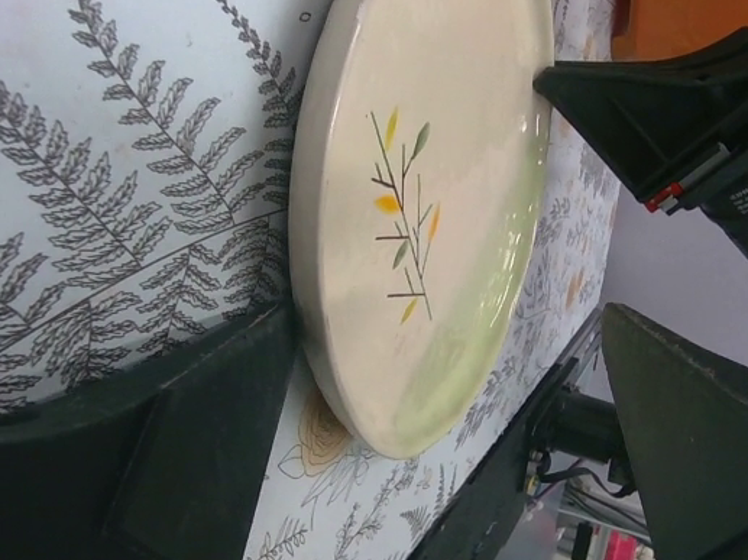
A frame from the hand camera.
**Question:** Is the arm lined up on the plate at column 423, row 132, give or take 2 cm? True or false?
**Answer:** True

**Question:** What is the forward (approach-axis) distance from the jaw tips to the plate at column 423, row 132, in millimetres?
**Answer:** 71

